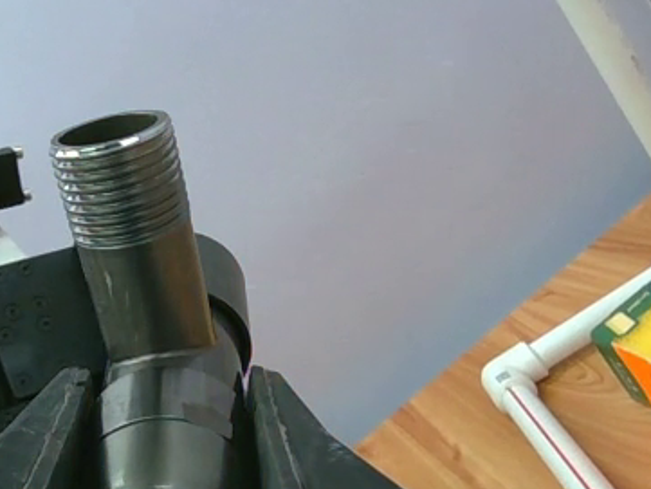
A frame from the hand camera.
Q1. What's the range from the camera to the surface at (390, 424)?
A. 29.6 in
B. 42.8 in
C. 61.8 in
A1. A

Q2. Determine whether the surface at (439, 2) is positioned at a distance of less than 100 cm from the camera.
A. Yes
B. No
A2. A

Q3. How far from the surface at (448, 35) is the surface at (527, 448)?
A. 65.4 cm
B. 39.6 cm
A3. B

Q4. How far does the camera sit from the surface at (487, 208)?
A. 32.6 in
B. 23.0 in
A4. A

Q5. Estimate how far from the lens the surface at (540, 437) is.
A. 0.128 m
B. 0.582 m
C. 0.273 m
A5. B

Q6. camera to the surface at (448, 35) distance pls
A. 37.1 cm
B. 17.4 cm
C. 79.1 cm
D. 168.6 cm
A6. C

